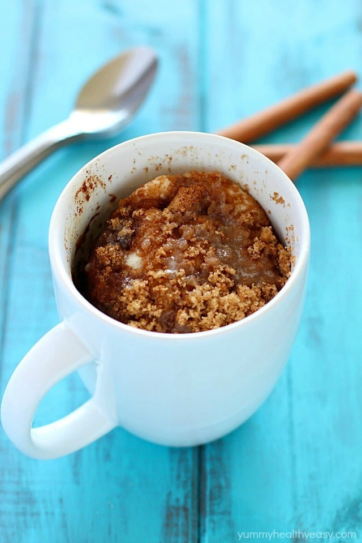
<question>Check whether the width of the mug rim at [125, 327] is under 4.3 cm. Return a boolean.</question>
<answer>False</answer>
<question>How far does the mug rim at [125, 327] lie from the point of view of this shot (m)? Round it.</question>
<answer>Roughly 0.28 m.</answer>
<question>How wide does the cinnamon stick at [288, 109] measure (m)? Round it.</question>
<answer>Roughly 0.01 m.</answer>
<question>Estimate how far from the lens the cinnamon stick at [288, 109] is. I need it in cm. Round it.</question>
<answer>Roughly 46 cm.</answer>
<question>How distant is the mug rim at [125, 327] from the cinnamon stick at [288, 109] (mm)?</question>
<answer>Roughly 210 mm.</answer>
